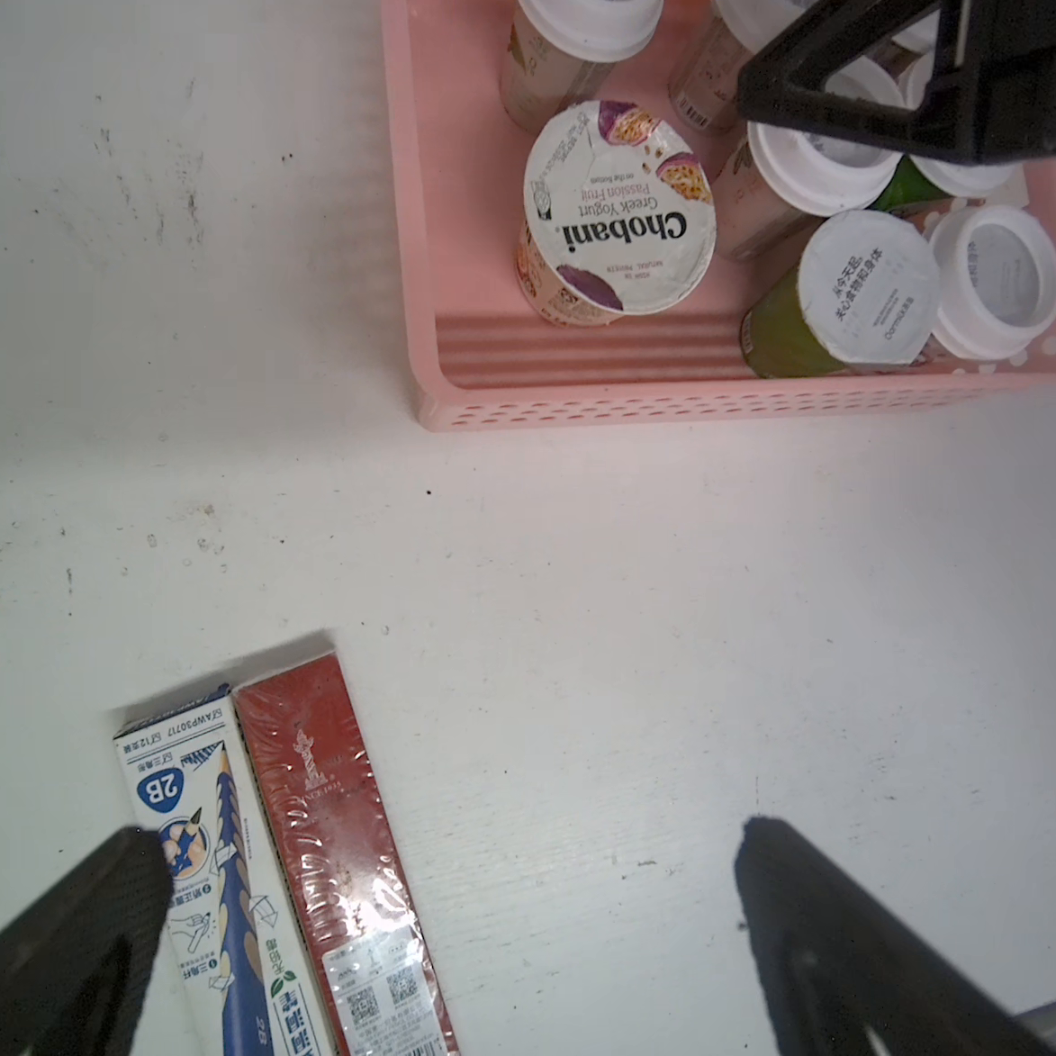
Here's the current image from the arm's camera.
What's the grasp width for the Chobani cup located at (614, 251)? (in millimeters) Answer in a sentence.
The Chobani cup located at (614, 251) is approximately 85 millimeters in width.

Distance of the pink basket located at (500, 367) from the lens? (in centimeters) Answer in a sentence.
Measured from the camera, the pink basket located at (500, 367) is 31.6 centimeters away.

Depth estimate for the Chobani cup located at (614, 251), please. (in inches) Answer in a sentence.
Looking through the camera, the Chobani cup located at (614, 251) is about 10.6 inches away.

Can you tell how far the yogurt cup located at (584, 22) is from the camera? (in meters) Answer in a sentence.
The camera is separated from the yogurt cup located at (584, 22) by 0.264 meters.

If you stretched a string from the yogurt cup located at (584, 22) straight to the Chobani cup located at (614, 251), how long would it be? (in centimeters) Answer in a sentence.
distance from the yogurt cup located at (584, 22) to the Chobani cup located at (614, 251) is roughly 9.3 centimeters

